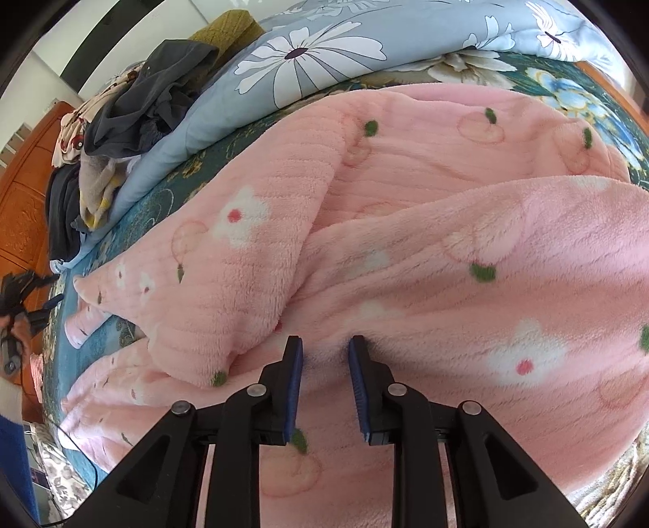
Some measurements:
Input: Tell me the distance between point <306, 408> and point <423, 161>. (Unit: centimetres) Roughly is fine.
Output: Straight line: 17 centimetres.
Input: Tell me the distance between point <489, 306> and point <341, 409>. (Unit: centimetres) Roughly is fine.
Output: Straight line: 9 centimetres.
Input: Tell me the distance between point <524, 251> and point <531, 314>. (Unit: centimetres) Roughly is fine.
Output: Straight line: 3 centimetres.
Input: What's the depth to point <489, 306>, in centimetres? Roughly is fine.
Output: Around 10 centimetres.
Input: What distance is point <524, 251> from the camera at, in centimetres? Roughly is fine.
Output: The depth is 9 centimetres.
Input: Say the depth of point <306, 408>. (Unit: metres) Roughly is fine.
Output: It's 0.12 metres away.
